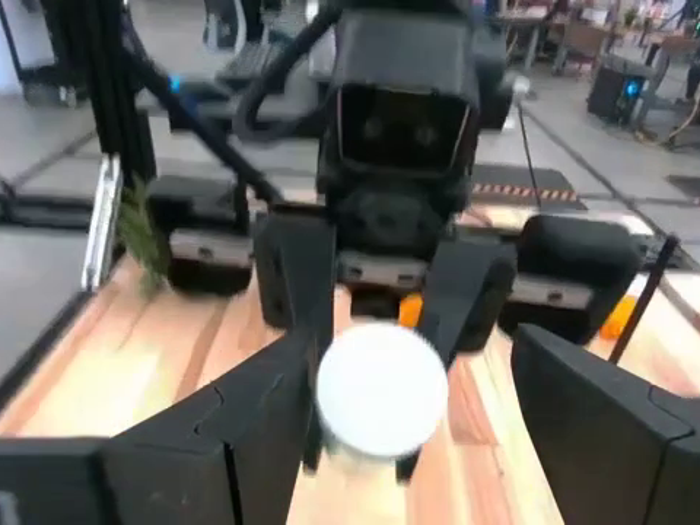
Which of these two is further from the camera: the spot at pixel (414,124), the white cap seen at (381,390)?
Probably the spot at pixel (414,124).
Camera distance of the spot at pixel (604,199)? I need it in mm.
About 2940 mm.
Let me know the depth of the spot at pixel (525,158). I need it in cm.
342.9 cm or so.
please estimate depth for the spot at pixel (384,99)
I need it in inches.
Close to 6.0 in.
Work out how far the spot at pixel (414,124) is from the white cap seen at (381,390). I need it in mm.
100 mm
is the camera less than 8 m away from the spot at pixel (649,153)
yes
